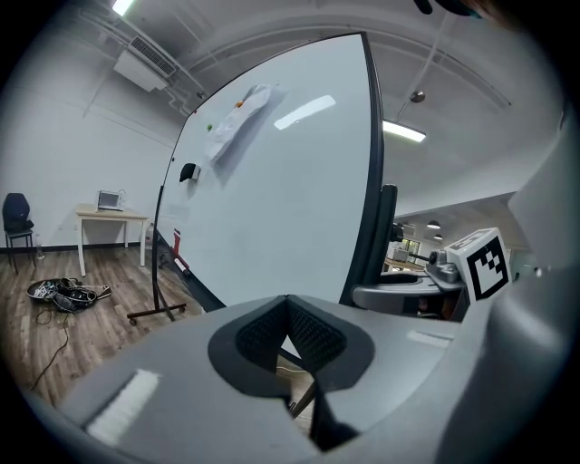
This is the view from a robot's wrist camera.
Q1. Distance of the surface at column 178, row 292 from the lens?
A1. 126.3 cm

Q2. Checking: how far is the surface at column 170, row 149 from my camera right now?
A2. 205.0 cm

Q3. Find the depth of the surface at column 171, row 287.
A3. 128.4 cm

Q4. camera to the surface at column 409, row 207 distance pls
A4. 335.4 cm

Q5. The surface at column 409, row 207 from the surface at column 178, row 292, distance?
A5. 556.7 cm

